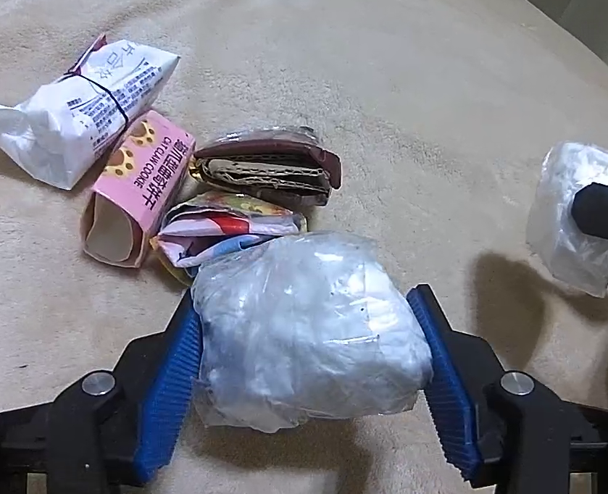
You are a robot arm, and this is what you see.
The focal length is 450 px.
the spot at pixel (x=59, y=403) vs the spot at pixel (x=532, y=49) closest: The spot at pixel (x=59, y=403).
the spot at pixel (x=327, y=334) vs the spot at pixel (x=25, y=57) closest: The spot at pixel (x=327, y=334).
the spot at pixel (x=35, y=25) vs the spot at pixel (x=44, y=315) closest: The spot at pixel (x=44, y=315).
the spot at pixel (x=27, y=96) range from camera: 17.9cm.
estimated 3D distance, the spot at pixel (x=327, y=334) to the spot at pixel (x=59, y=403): 5.9cm.
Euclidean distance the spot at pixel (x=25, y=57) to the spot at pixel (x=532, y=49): 58.2cm.
